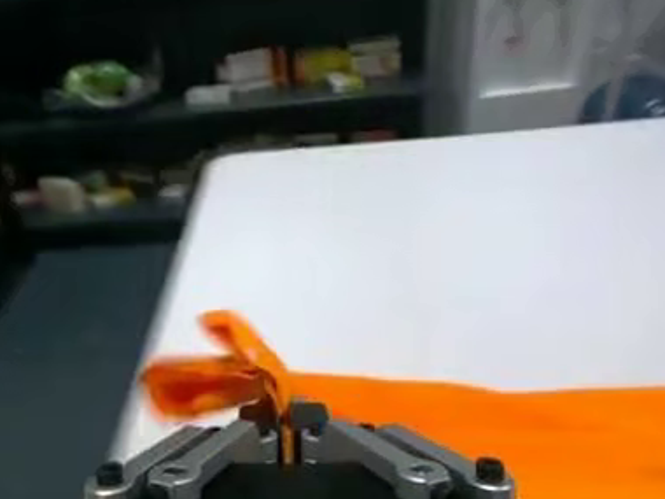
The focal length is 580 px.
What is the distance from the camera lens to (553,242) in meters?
0.47

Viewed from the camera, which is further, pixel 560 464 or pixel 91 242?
pixel 91 242

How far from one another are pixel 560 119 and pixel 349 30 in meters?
0.66

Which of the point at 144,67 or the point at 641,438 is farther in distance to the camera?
the point at 144,67

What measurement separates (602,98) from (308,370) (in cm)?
171.2

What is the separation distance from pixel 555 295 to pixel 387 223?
0.14 m

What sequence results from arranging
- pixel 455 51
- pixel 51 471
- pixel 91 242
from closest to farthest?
pixel 51 471
pixel 455 51
pixel 91 242

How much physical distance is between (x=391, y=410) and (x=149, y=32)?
1.75 m

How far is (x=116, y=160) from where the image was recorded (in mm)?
1929

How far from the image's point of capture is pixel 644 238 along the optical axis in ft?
1.52

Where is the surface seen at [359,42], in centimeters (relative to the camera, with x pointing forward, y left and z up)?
(179.6, -7.3, 61.9)

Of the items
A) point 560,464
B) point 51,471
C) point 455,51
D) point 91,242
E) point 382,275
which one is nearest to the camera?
point 560,464

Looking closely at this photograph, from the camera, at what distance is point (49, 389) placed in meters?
1.39

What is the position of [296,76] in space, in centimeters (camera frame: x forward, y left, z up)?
(179.3, 11.7, 52.8)

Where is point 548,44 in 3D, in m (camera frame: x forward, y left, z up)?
(1.556, -0.530, 0.509)

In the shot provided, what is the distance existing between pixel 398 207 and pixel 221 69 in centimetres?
139.7

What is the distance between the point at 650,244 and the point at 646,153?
15.0cm

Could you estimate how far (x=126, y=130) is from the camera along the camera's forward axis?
1.82 m

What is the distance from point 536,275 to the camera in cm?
43.4

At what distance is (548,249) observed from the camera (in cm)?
45.9

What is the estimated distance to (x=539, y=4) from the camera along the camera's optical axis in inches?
58.89

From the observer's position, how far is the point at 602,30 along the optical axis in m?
1.88
